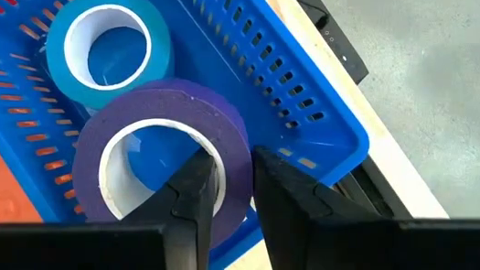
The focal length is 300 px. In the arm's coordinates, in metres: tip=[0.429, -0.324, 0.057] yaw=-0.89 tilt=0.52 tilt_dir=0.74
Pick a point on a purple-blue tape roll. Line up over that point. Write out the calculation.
Purple-blue tape roll: at (172, 101)
Where the gripper would land: (235, 155)
Gap right in the image ~ -0.021 m
Gap up in the image ~ 0.017 m
Image right, in the arm's axes = (cos(yaw), sin(yaw)) = (cos(-0.89), sin(-0.89)) = (0.629, -0.777)
Image up, in the arm's axes = (-sin(yaw), cos(yaw)) = (0.777, 0.629)
Move = gap right * image right + gap up * image up = -0.021 * (0.629, -0.777) + 0.017 * (0.777, 0.629) = (0.000, 0.027) m
Goal = tip + move = (0.429, -0.324) + (0.000, 0.027) = (0.429, -0.297) m
Length of the move = sqrt(0.000**2 + 0.027**2) = 0.027 m
Already lined up (within 0.02 m)? 0.027 >= 0.02, so no
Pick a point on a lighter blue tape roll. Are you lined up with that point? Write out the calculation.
Lighter blue tape roll: at (109, 8)
Where the gripper would land: (235, 155)
Gap right in the image ~ -0.060 m
Gap up in the image ~ 0.072 m
Image right, in the arm's axes = (cos(yaw), sin(yaw)) = (cos(-0.89), sin(-0.89)) = (0.629, -0.777)
Image up, in the arm's axes = (-sin(yaw), cos(yaw)) = (0.777, 0.629)
Move = gap right * image right + gap up * image up = -0.060 * (0.629, -0.777) + 0.072 * (0.777, 0.629) = (0.018, 0.092) m
Goal = tip + move = (0.429, -0.324) + (0.018, 0.092) = (0.447, -0.232) m
Length of the move = sqrt(0.018**2 + 0.092**2) = 0.094 m
Lined up (within 0.02 m)? 0.094 >= 0.02, so no
